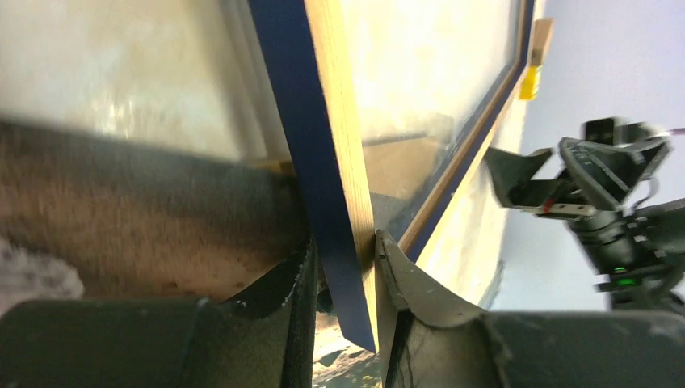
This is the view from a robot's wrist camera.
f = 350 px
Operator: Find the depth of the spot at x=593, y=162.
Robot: The spot at x=593, y=162 sits 319 millimeters from the camera.
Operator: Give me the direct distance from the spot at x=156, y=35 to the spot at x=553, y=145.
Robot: Measured in 3D, the distance from the spot at x=156, y=35 to the spot at x=553, y=145 is 751 millimeters.
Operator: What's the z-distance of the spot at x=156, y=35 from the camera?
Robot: The spot at x=156, y=35 is at a depth of 89 millimeters.
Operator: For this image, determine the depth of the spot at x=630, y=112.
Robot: The spot at x=630, y=112 has a depth from the camera of 607 millimeters.
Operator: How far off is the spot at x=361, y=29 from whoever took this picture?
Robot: The range from the camera to the spot at x=361, y=29 is 161 millimeters.
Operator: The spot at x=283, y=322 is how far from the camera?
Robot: In camera coordinates, the spot at x=283, y=322 has a depth of 63 millimeters.
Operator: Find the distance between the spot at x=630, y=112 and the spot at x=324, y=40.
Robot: Taking depth into account, the spot at x=630, y=112 and the spot at x=324, y=40 are 727 millimeters apart.
